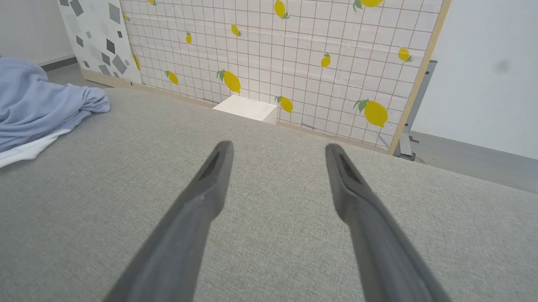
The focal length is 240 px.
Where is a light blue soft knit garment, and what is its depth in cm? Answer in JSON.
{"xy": [36, 107], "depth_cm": 33.8}
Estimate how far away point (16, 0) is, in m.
1.374
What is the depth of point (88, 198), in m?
0.275
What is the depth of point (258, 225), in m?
0.254
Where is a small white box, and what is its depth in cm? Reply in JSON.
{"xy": [237, 105], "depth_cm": 99.3}
